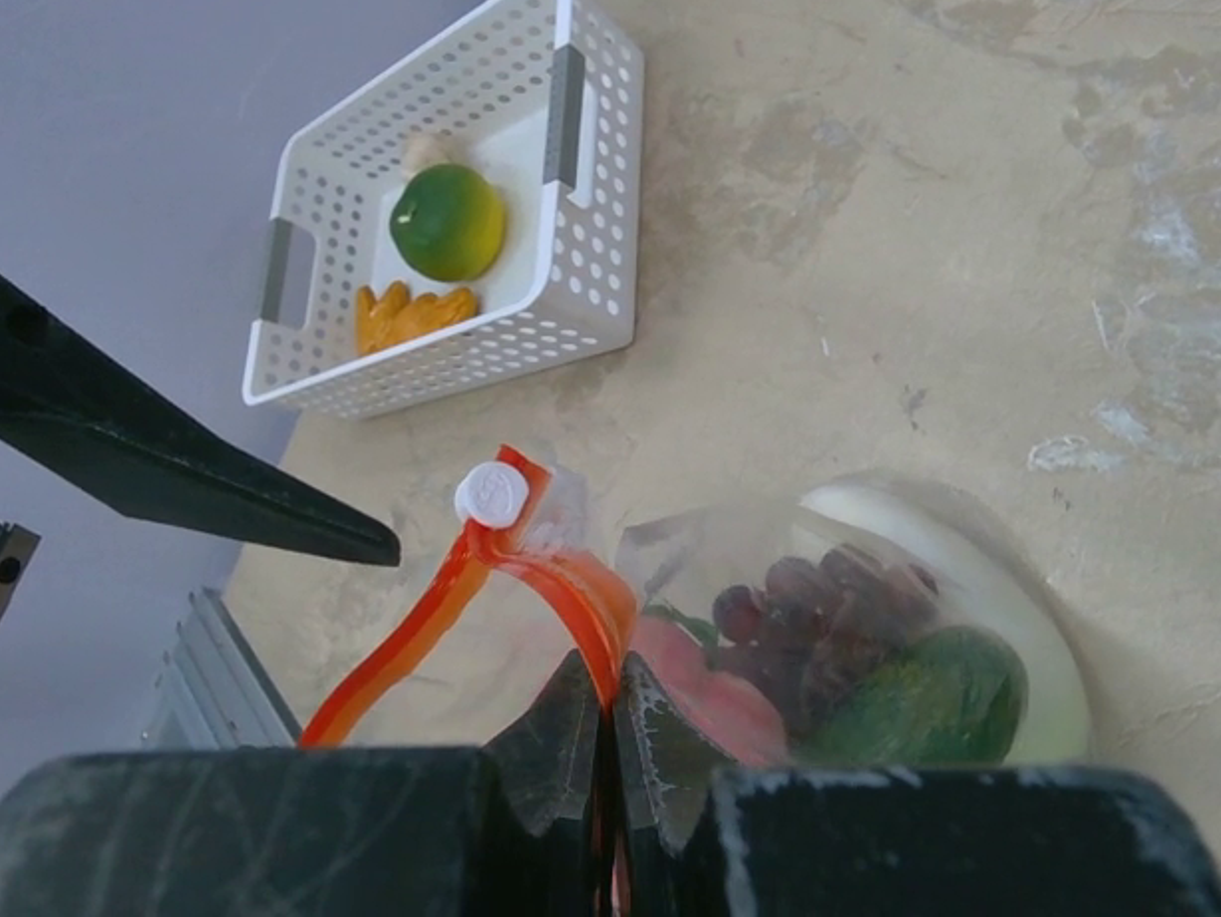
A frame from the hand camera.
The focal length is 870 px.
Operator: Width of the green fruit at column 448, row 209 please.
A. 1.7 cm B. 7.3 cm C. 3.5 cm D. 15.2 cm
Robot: B
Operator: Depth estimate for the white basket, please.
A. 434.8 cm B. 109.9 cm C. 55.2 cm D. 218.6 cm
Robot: C
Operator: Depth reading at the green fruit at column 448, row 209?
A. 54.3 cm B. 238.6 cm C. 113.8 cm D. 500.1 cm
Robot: A
